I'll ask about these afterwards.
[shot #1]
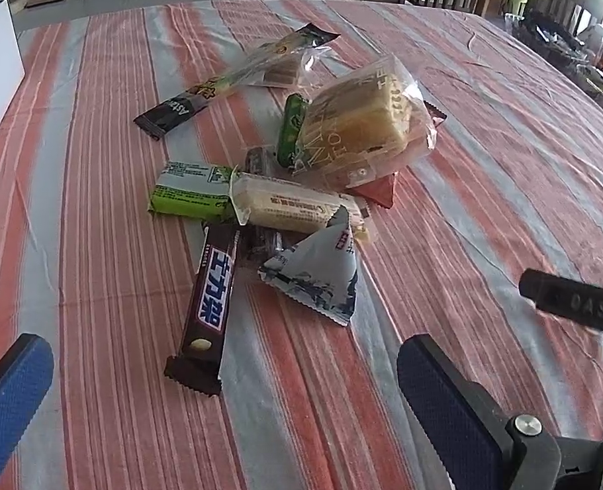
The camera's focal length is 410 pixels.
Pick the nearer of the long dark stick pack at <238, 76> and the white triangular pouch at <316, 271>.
the white triangular pouch
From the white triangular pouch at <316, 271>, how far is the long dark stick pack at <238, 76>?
213 millimetres
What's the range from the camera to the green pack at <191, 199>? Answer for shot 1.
254 millimetres
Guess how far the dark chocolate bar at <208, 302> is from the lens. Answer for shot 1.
202 millimetres
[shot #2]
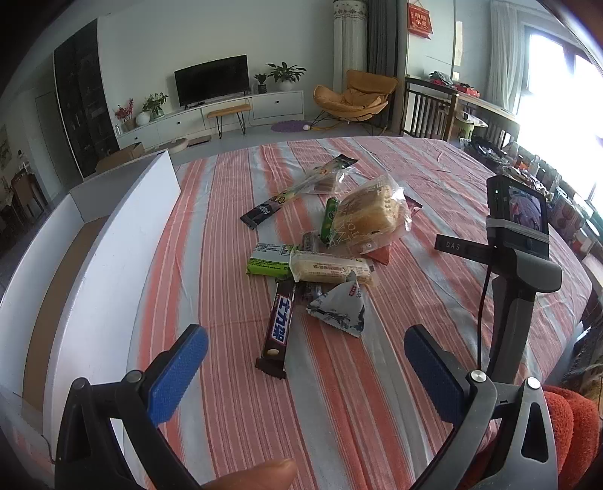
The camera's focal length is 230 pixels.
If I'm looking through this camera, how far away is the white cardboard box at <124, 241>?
222 millimetres
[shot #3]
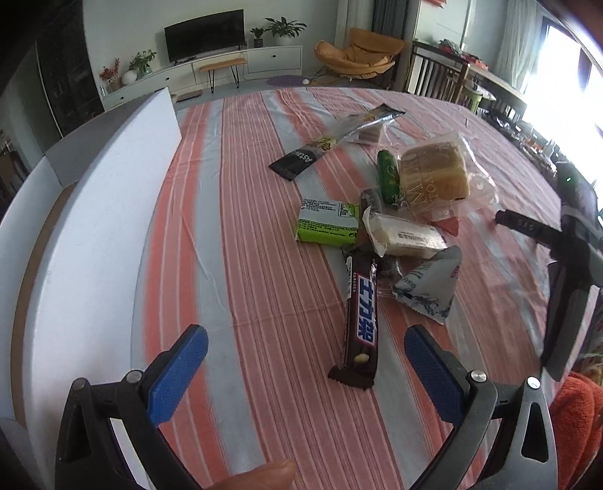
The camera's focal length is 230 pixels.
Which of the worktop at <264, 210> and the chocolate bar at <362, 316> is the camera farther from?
the worktop
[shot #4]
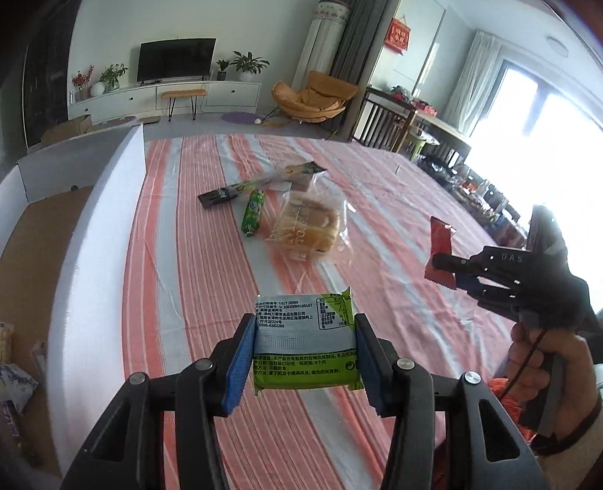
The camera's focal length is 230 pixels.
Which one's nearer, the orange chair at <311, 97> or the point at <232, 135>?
the point at <232, 135>
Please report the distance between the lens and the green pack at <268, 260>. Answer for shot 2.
267 millimetres
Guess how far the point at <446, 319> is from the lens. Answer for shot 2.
219 millimetres
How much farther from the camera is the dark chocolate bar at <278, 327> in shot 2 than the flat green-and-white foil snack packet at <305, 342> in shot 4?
99 millimetres
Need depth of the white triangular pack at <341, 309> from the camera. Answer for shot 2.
209 millimetres
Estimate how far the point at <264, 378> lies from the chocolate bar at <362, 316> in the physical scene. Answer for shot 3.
77 millimetres
